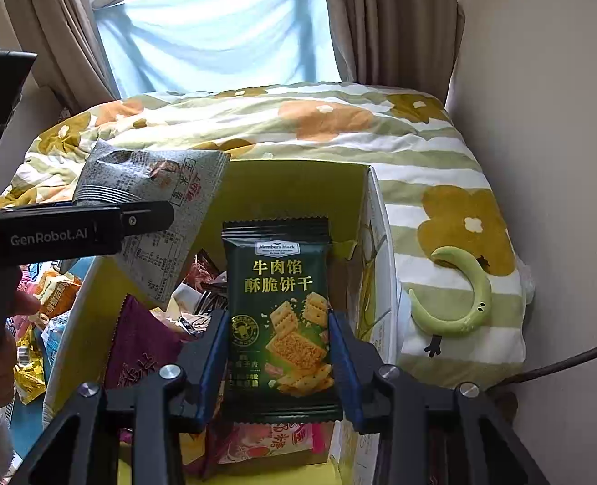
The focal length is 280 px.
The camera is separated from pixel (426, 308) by 46 cm.
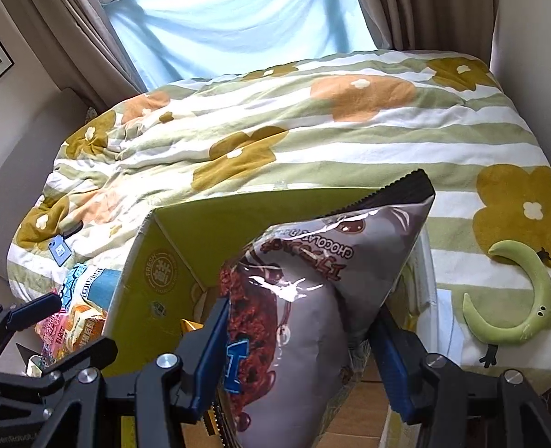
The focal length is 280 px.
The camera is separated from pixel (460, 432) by 4 cm.
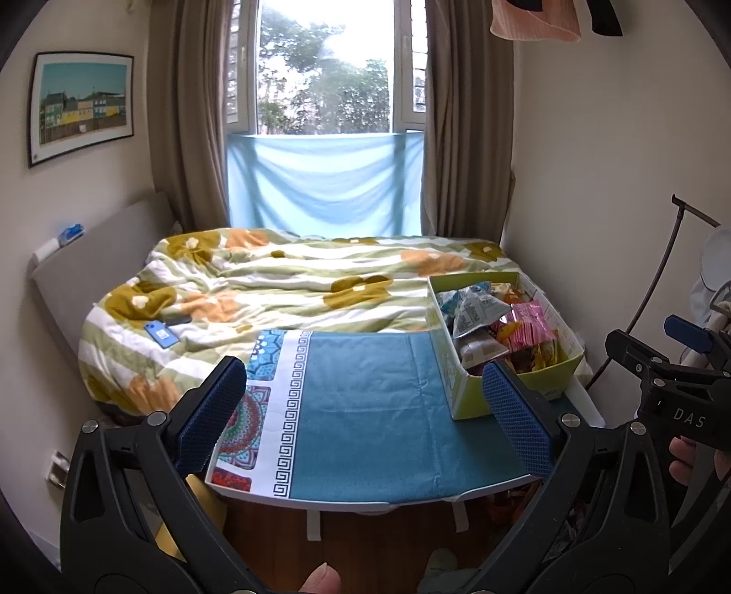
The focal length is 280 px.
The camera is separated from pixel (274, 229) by 160 cm.
